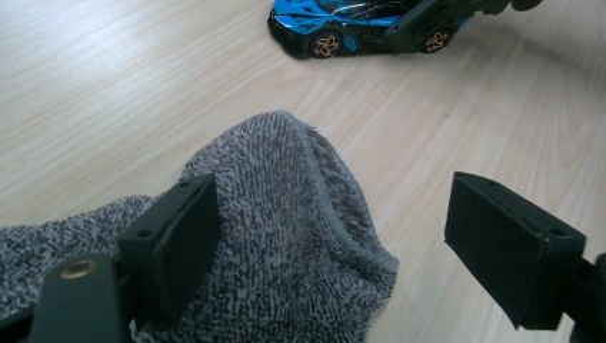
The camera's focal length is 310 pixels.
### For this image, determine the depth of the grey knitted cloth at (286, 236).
4.3 inches.

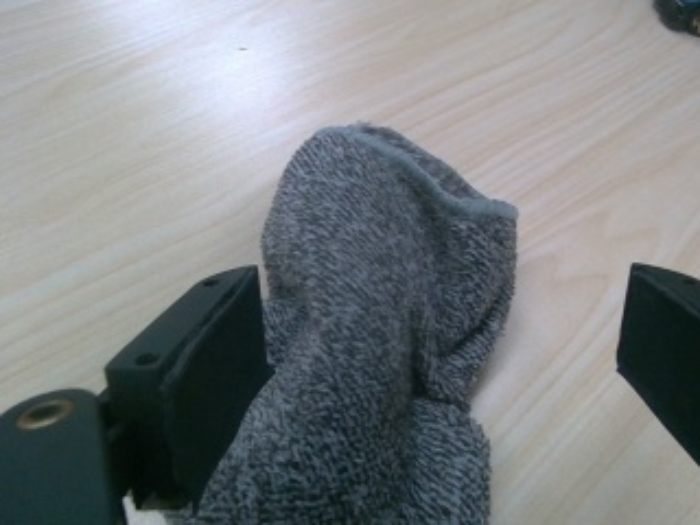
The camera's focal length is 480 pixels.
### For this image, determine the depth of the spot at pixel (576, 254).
7.9 inches.

